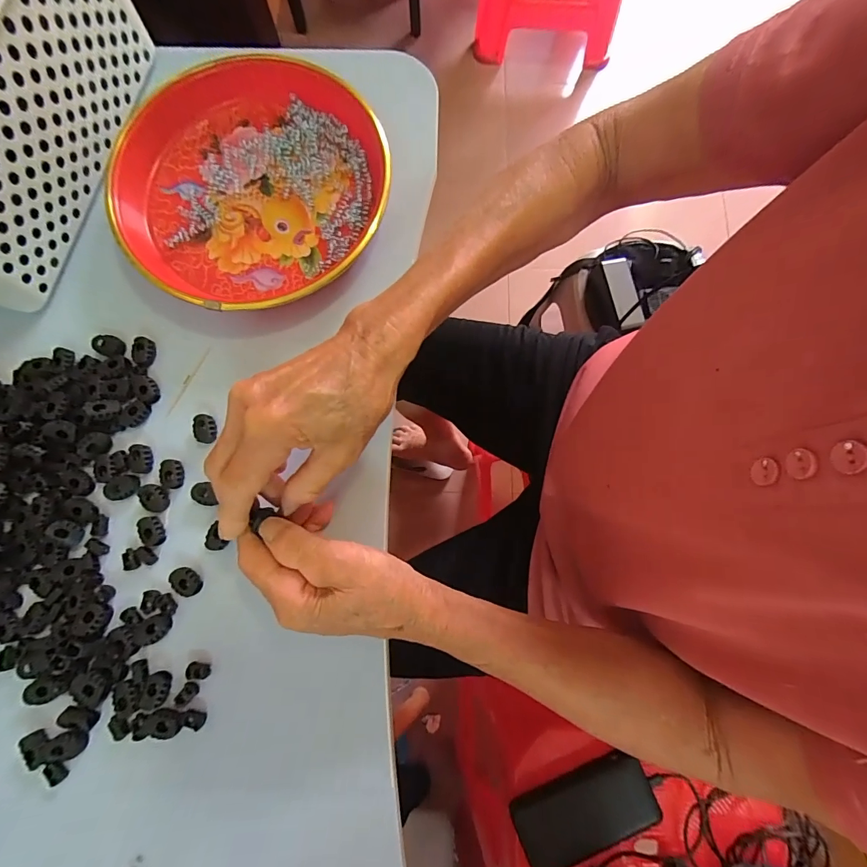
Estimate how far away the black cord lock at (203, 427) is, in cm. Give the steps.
Endpoints: (205, 414), (205, 444)
Real span ≈ 2.3 cm
Span in the image = 444 - 414 = 30 px
Focal length ≈ 410 px
Distance from the camera = focal length × real span / span in the image = 410 × 2.3 / 30 = 31.4 cm
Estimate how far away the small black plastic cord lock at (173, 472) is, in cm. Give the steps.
Endpoints: (171, 459), (171, 489)
Real span ≈ 2.2 cm
Span in the image = 489 - 459 = 30 px
Distance from the camera = focal length × real span / span in the image = 410 × 2.2 / 30 = 30.1 cm
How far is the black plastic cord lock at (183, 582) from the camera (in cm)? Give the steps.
Endpoints: (168, 581), (203, 581)
Real span ≈ 2.4 cm
Span in the image = 203 - 168 = 35 px
Distance from the camera = focal length × real span / span in the image = 410 × 2.4 / 35 = 28.1 cm
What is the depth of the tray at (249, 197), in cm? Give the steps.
Endpoints: (106, 177), (391, 177)
Real span ≈ 23.2 cm
Span in the image = 391 - 106 = 285 px
Distance from the camera = focal length × real span / span in the image = 410 × 23.2 / 285 = 33.4 cm
